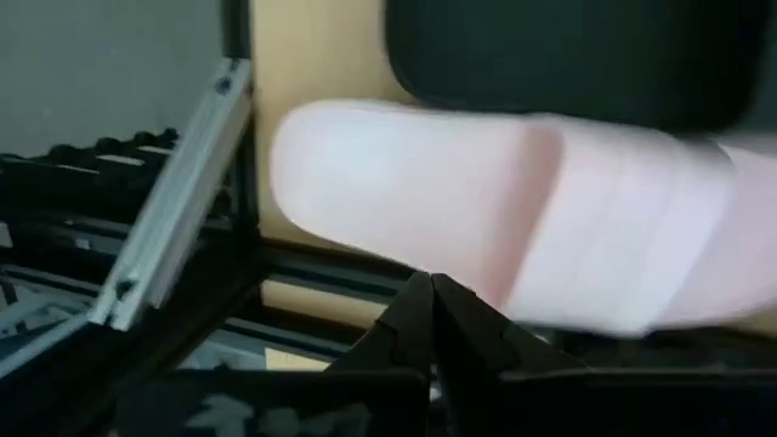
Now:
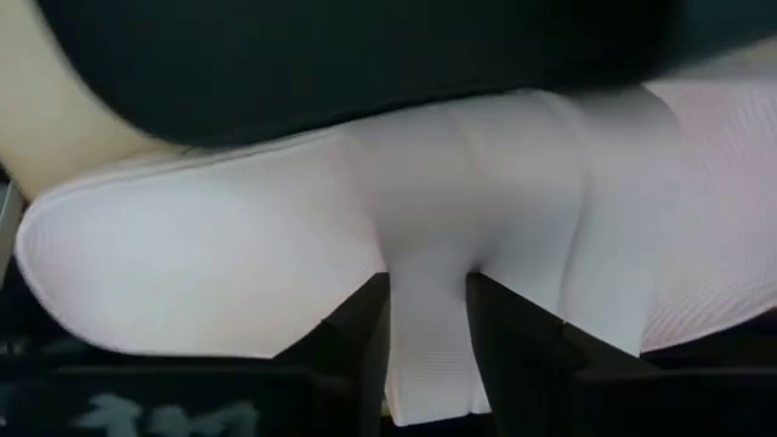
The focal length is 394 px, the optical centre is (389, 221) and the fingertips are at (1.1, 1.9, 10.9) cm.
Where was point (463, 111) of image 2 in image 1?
[623, 133]
